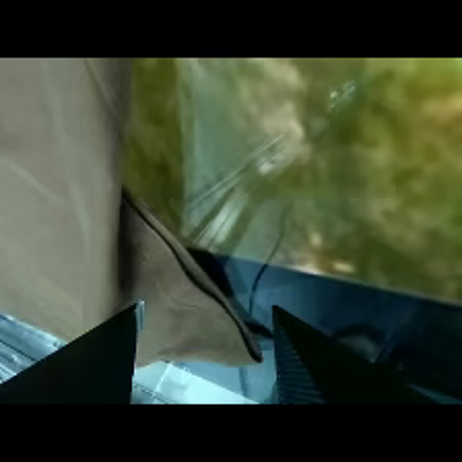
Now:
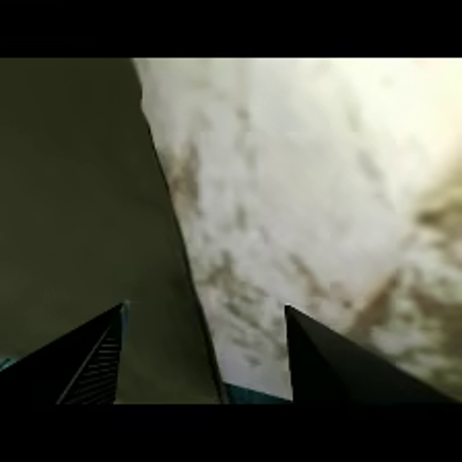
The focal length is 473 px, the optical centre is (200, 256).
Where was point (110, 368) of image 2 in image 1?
on the gripper
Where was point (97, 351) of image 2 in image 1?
on the gripper
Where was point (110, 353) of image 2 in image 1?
on the gripper
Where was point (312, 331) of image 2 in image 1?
on the gripper
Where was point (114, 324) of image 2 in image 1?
on the gripper
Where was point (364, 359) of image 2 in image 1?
on the gripper
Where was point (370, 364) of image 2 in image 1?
on the gripper
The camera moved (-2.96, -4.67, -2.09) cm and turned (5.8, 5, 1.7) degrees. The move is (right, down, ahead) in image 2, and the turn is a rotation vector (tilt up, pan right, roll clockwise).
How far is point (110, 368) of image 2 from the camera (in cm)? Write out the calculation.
Same point in image 1: it moves with the camera, so can't triangulate
Depth by eye ≈ 18.4 cm
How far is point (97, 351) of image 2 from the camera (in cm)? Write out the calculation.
Same point in image 1: it moves with the camera, so can't triangulate
Depth by eye ≈ 16.7 cm
